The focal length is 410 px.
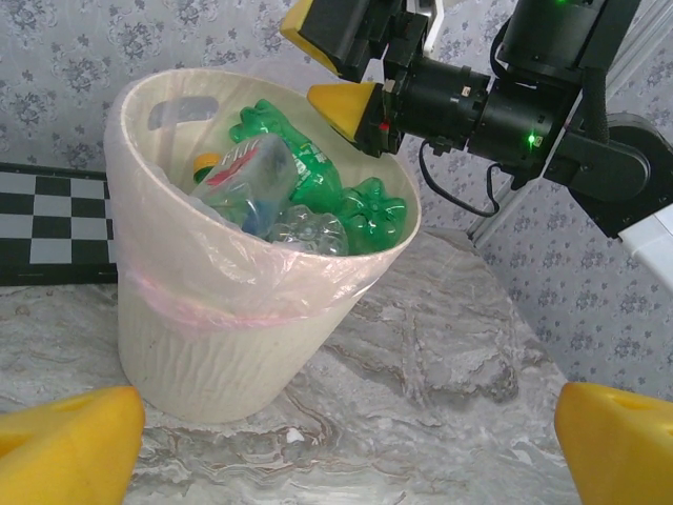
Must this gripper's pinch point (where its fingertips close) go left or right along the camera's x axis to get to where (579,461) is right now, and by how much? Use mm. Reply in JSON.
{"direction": "right", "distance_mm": 48}

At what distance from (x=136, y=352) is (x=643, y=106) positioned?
3.097 ft

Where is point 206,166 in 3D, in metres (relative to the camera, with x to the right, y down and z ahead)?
(-0.123, -0.079, 0.375)

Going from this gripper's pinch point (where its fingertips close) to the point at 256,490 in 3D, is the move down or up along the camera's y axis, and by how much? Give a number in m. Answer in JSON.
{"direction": "down", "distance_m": 0.217}

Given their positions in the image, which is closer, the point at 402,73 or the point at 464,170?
the point at 402,73

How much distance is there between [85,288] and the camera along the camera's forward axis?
20.12 inches

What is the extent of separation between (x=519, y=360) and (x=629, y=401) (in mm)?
772

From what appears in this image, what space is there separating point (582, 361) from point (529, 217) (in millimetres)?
341

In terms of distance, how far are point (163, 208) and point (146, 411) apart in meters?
0.290

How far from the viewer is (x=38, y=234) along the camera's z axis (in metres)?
0.490

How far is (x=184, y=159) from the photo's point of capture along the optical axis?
44.4 centimetres

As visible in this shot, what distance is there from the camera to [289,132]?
0.425m

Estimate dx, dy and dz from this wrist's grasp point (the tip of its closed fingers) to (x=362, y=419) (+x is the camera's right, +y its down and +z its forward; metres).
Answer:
(0.026, 0.186, 0.455)

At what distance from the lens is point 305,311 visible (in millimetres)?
303

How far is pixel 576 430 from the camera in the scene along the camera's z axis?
0.279 feet

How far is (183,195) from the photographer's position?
26.2cm

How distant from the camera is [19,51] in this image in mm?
503

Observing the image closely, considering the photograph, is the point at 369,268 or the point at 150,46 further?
the point at 150,46

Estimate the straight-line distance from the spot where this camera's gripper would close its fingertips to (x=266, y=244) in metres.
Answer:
0.174

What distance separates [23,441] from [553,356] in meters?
1.005

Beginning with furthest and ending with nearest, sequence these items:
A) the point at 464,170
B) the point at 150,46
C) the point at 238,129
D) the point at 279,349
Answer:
1. the point at 464,170
2. the point at 150,46
3. the point at 238,129
4. the point at 279,349

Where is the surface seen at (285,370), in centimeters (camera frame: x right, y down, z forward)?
(-5.6, 11.8, 41.4)

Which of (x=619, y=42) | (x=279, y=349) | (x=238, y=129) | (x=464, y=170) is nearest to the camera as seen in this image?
(x=619, y=42)

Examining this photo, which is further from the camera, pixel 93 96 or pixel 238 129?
pixel 93 96

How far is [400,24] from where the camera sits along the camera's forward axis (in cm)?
28.3

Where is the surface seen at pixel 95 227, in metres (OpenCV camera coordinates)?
(-0.320, -0.033, 0.531)

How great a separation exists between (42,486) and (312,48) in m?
0.270
